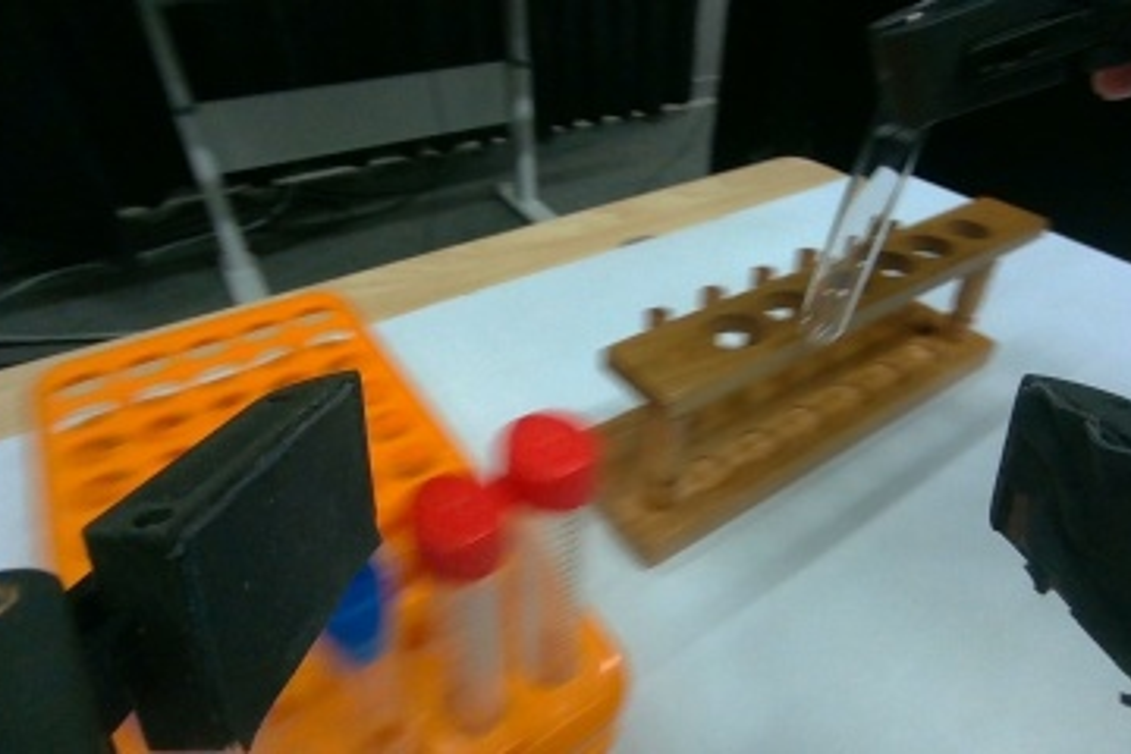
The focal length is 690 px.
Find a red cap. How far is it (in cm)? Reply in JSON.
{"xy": [460, 510], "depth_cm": 12.9}
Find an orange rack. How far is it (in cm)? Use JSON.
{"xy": [136, 400], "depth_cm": 26.4}
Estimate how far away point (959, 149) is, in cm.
101.3
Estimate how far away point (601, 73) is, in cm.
235.2
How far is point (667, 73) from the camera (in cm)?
251.8
